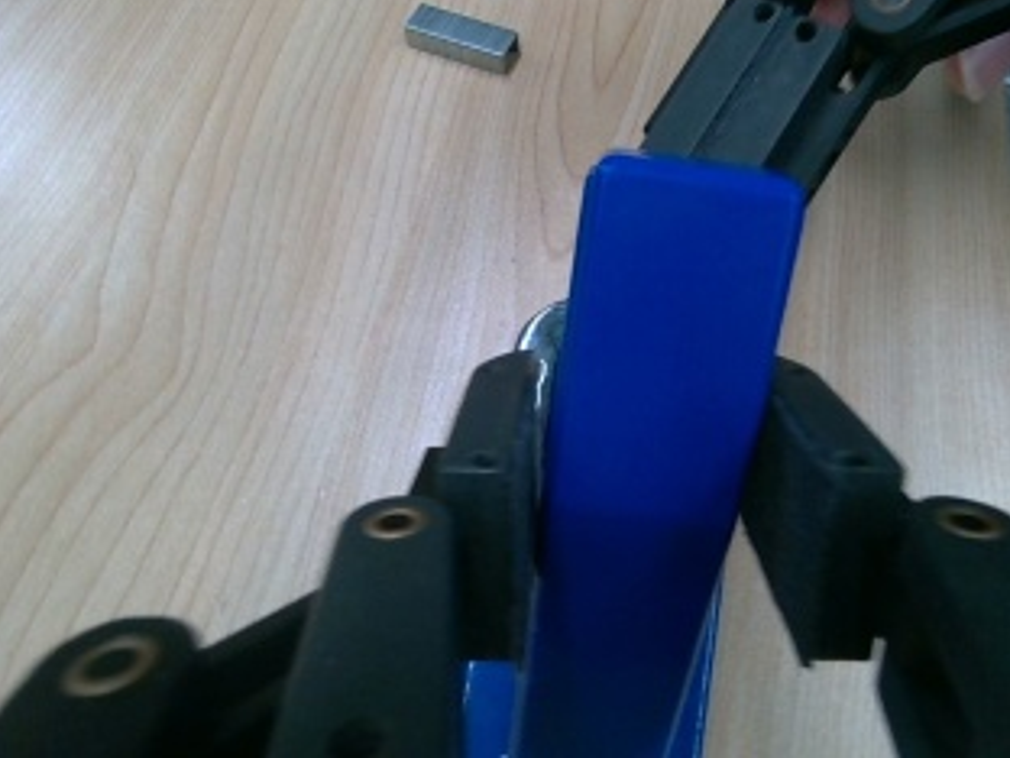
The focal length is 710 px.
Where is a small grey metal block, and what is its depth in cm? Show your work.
Location: (464, 37)
Opposite edges: (406, 21), (517, 56)
Apparent size = √((517 − 406)² + (56 − 21)²) = 116 px
True size ≈ 3.9 cm
Depth = focal length × true size / apparent size = 710 × 3.9 / 116 = 23.9 cm
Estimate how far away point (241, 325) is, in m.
0.189
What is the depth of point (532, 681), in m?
0.090
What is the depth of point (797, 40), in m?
0.097
